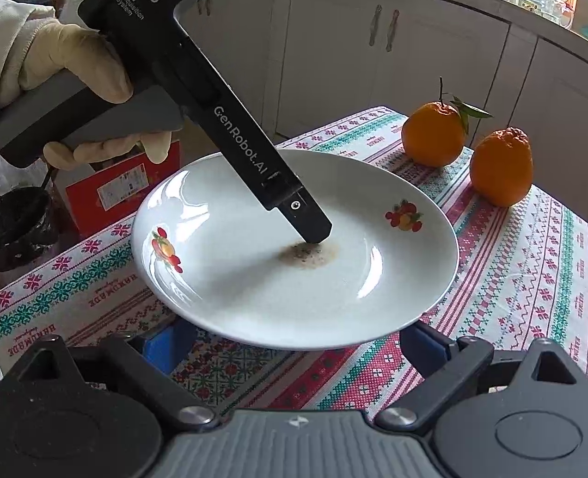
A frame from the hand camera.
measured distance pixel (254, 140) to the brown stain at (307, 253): 0.066 metres
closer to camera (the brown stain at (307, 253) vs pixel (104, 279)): the brown stain at (307, 253)
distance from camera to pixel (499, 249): 0.303 metres
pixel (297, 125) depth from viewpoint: 1.328 metres
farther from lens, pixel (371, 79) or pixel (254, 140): pixel (371, 79)
